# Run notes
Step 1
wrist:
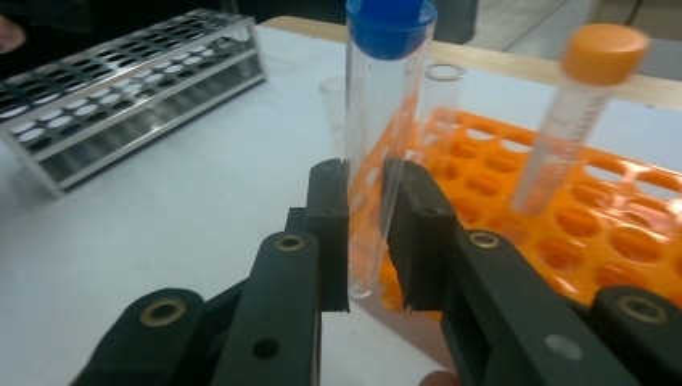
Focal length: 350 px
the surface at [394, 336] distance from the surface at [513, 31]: 97 inches
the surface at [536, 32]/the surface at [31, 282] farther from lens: the surface at [536, 32]
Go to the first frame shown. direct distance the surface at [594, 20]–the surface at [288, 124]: 55 inches
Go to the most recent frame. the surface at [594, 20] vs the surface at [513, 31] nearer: the surface at [594, 20]
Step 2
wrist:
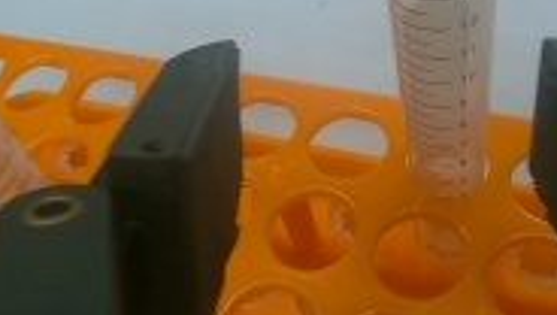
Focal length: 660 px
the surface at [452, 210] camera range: 5 inches
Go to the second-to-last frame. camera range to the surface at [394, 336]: 7 inches
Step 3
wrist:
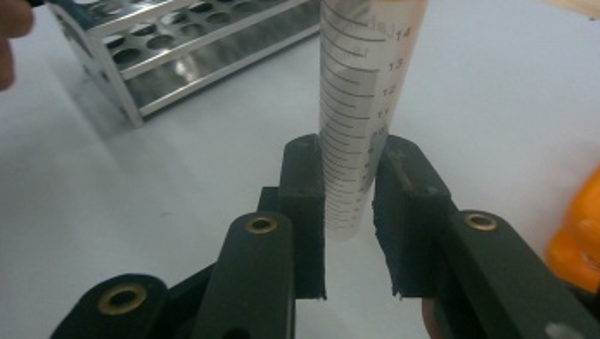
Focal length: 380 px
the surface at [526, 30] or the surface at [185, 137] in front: the surface at [185, 137]
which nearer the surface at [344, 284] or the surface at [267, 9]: the surface at [344, 284]
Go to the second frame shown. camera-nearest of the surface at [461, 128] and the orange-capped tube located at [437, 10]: the orange-capped tube located at [437, 10]
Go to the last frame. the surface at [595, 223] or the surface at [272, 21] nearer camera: the surface at [595, 223]
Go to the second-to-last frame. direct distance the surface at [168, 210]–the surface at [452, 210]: 3 inches
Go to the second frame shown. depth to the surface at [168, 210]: 3 inches
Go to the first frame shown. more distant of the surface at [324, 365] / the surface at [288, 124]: the surface at [288, 124]
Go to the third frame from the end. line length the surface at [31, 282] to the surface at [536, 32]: 100 inches
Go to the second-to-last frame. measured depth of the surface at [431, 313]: 5 inches
